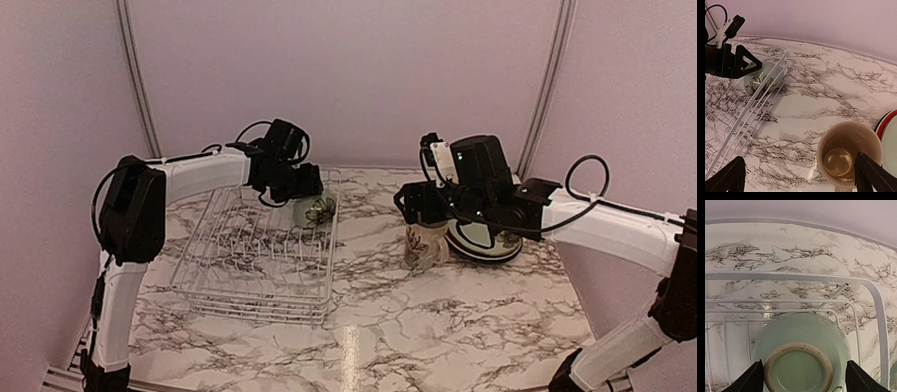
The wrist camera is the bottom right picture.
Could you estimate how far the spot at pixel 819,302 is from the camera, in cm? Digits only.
21.9
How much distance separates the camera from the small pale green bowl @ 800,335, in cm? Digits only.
10.8
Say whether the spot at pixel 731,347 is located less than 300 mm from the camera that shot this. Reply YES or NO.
YES
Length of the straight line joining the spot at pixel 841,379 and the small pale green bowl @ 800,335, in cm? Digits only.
5.5
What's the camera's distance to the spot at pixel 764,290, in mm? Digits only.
196
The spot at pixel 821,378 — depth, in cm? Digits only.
9.4
